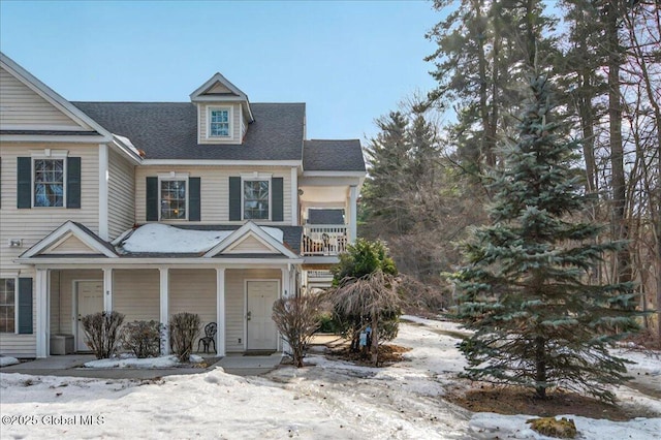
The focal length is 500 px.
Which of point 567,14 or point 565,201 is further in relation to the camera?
point 567,14

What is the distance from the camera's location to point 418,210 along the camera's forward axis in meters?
31.7

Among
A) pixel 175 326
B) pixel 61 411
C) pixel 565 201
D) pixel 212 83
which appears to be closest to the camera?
pixel 61 411

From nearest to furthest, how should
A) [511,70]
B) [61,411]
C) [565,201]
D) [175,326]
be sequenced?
[61,411], [565,201], [175,326], [511,70]

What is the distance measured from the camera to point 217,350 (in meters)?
14.1

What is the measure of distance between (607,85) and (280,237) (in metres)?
12.9

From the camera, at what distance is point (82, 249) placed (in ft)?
44.8

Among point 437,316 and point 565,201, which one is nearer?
point 565,201

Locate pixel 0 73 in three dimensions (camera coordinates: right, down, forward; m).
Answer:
(-9.44, -4.18, 14.33)

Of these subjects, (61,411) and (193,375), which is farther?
(193,375)

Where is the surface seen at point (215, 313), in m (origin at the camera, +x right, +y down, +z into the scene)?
(-3.55, 2.88, 15.42)

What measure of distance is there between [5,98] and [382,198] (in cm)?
2563

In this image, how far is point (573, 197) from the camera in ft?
32.9

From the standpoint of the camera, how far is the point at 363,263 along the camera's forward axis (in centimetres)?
1453

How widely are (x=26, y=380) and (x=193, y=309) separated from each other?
5.40 m

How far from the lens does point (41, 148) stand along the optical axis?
14.2 meters

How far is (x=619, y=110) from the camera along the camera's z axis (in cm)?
1738

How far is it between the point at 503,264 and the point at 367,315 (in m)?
4.92

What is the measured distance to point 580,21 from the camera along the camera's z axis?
18.7m

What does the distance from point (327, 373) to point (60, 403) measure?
18.5 feet

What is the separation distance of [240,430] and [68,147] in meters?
10.4

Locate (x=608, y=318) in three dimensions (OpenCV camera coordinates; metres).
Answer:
(5.13, 1.82, 9.23)

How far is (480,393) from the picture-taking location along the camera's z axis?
416 inches
